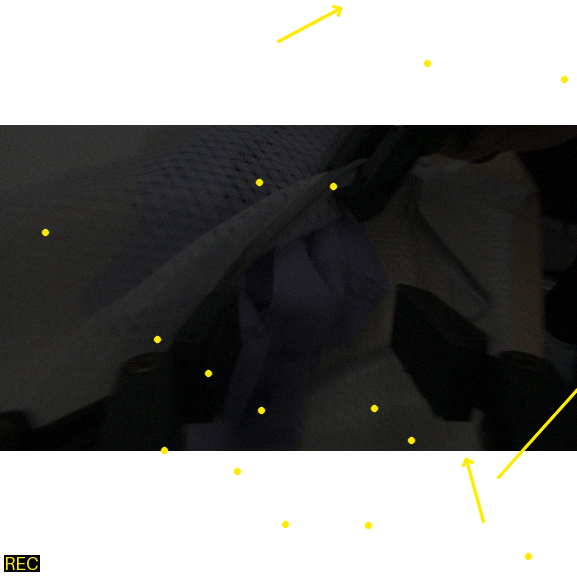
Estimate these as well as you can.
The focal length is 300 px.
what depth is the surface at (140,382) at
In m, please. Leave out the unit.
0.060

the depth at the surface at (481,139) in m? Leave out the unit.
0.174

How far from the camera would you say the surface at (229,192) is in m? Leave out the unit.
0.152

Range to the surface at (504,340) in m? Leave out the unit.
0.187

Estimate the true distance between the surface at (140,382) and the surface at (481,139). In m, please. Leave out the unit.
0.213

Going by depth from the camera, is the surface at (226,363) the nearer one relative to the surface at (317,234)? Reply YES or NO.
YES

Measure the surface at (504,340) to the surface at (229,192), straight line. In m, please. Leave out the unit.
0.191

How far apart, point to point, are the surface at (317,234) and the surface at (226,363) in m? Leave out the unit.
0.094

